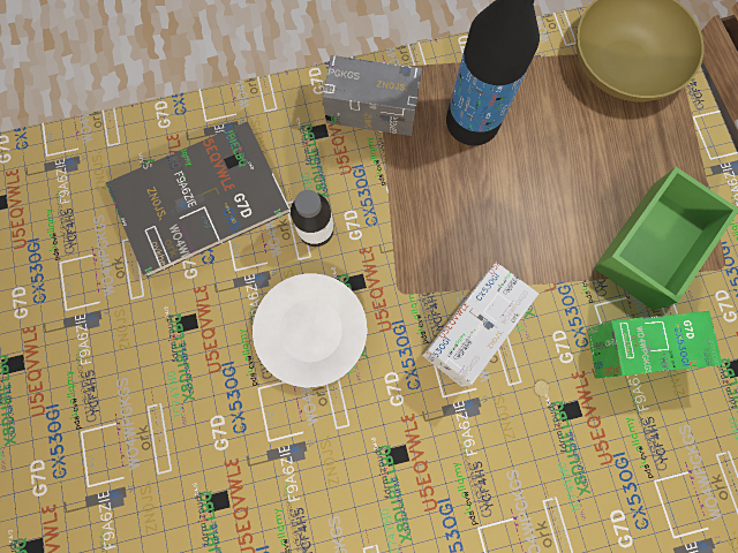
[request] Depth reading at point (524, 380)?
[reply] About 70.4 cm from the camera.
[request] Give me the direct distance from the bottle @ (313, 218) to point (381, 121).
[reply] About 18.8 cm, straight-line.
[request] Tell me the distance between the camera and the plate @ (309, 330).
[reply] It's about 71.4 cm away.
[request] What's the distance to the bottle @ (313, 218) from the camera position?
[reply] About 65.9 cm.
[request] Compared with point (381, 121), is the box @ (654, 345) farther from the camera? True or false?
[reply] false
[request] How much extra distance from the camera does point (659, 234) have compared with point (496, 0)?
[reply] by 17.9 cm
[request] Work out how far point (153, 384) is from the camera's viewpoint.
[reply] That's 70.3 cm.
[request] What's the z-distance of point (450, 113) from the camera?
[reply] Roughly 75.0 cm.
